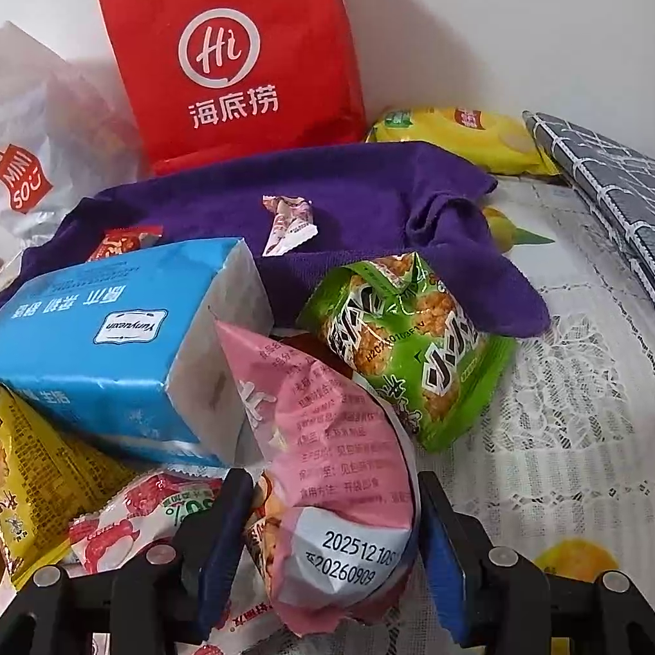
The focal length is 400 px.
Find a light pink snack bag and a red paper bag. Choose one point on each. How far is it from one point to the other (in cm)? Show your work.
Light pink snack bag: at (332, 532), depth: about 8.4 cm
Red paper bag: at (235, 76), depth: about 27.5 cm
Difference across the image: about 32.2 cm
Depth difference = 27.5 - 8.4 = 19.1 cm
Distance = sqrt(difference across the image^2 + depth difference^2) = sqrt(32.2^2 + 19.1^2) = 37.4 cm
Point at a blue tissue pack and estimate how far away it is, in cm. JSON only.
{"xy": [110, 346], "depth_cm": 11.8}
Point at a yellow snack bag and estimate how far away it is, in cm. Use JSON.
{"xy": [42, 477], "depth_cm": 11.3}
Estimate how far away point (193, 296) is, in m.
0.13
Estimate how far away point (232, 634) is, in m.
0.10
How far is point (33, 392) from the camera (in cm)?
12.1
